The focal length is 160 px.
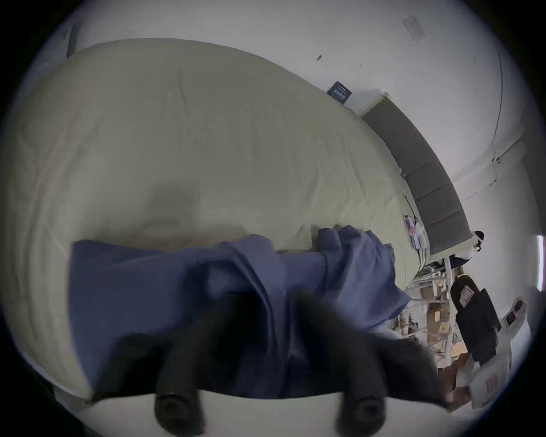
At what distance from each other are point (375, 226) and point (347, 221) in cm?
12.3

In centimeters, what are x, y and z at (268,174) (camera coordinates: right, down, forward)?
(-0.6, -5.8, 20.4)

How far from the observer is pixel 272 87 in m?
0.354

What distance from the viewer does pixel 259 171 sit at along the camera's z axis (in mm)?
196

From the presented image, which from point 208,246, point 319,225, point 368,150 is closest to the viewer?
point 208,246

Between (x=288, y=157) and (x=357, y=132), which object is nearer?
(x=288, y=157)

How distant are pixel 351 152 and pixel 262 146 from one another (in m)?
0.334

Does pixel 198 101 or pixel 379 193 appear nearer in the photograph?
pixel 198 101

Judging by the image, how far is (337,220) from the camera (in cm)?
24.5

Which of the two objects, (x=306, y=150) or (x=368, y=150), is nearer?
(x=306, y=150)

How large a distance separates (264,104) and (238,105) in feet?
0.234

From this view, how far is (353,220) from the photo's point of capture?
273 millimetres

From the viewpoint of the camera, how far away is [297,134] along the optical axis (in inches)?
11.36

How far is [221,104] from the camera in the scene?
0.215m

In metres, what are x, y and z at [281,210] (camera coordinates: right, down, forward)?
(0.010, -0.011, 0.192)

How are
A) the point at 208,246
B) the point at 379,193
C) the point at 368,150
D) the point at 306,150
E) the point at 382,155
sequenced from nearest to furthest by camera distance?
the point at 208,246
the point at 306,150
the point at 379,193
the point at 368,150
the point at 382,155

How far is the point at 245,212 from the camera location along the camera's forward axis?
16.5 cm

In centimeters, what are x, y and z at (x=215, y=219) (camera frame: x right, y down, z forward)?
(-5.4, 0.0, 14.5)

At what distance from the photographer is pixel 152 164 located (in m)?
0.127

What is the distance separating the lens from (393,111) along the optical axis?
2.527 ft

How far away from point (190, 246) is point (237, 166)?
0.106 meters

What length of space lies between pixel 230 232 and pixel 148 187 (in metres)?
0.091

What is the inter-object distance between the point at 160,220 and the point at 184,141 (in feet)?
0.327
